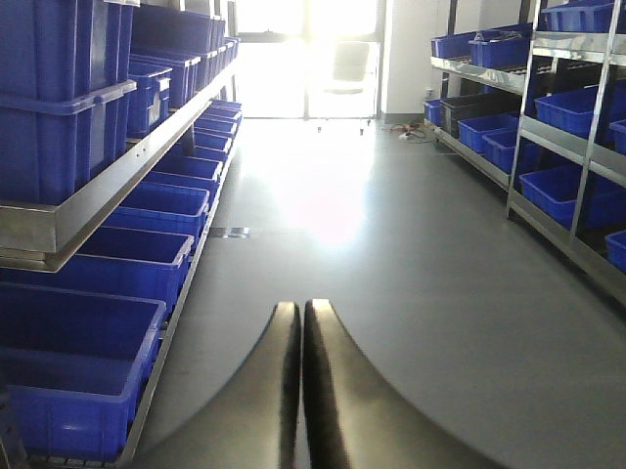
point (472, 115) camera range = 366 cm.
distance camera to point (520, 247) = 238 cm.
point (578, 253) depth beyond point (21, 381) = 93 cm.
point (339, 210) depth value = 293 cm.
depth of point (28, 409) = 90 cm.
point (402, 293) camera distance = 200 cm.
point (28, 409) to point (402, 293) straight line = 144 cm.
